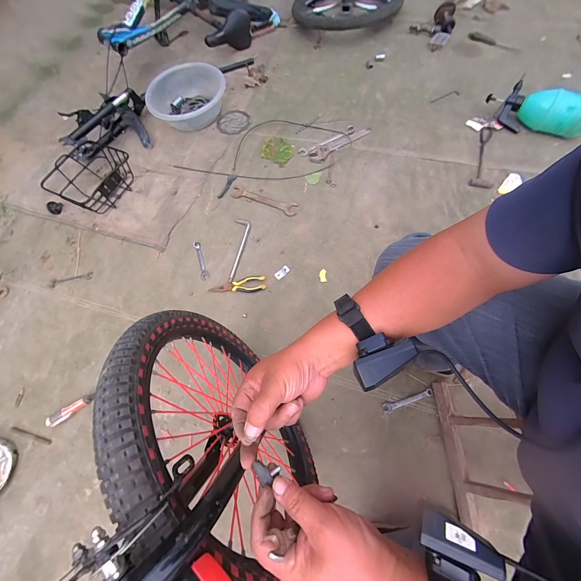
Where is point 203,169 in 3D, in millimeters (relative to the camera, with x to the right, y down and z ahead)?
(-367, -508, 1108)

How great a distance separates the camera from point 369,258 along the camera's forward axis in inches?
34.16

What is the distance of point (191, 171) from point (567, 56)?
145.6 cm

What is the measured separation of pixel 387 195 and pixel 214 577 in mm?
1008

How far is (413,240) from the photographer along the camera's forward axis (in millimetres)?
388

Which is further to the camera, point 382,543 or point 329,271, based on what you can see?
point 329,271

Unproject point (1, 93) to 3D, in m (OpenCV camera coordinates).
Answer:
(-1.453, -0.994, 1.324)

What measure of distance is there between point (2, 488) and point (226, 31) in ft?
6.718

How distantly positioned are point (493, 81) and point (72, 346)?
5.580 ft

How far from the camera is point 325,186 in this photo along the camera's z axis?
38.47 inches

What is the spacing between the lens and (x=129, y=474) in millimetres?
269

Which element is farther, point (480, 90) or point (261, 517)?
point (480, 90)

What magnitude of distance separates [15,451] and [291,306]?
0.874 metres

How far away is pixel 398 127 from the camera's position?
1017mm

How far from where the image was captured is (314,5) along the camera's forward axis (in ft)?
3.637

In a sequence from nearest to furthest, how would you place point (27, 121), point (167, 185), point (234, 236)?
point (234, 236), point (167, 185), point (27, 121)

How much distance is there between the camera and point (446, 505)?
0.617 meters

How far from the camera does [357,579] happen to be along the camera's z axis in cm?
22.2

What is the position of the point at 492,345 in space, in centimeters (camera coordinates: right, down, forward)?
(26.4, 7.2, 34.4)

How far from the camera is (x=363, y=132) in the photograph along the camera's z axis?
1028 millimetres

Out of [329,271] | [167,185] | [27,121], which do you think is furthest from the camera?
[27,121]

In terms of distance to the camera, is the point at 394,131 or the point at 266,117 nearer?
the point at 394,131

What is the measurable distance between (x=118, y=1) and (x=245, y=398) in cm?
242.2
